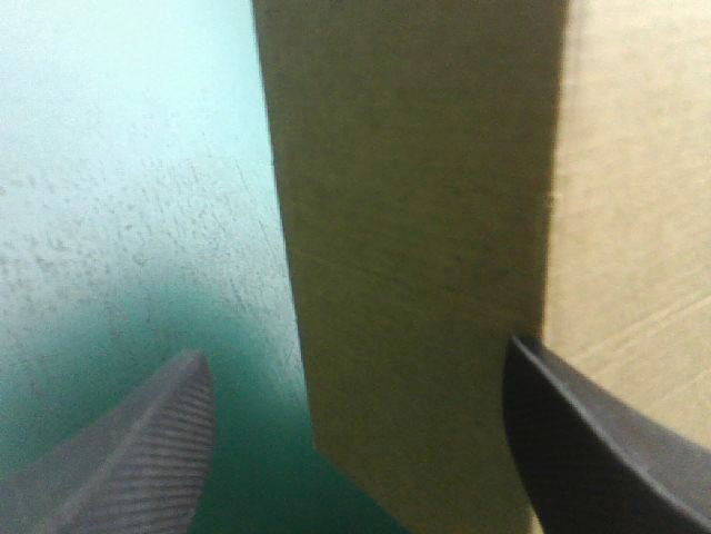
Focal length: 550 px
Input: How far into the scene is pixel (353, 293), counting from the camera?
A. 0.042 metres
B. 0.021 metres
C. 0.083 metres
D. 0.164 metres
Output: D. 0.164 metres
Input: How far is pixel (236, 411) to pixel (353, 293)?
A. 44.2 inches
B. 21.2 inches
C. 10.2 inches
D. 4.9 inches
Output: C. 10.2 inches
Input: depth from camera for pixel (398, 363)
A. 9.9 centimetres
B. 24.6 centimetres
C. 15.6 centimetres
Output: C. 15.6 centimetres
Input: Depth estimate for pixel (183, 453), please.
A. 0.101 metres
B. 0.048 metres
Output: A. 0.101 metres
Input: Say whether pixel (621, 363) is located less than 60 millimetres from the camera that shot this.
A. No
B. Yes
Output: A. No
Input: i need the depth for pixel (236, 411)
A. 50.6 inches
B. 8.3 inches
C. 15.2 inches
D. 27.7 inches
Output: C. 15.2 inches
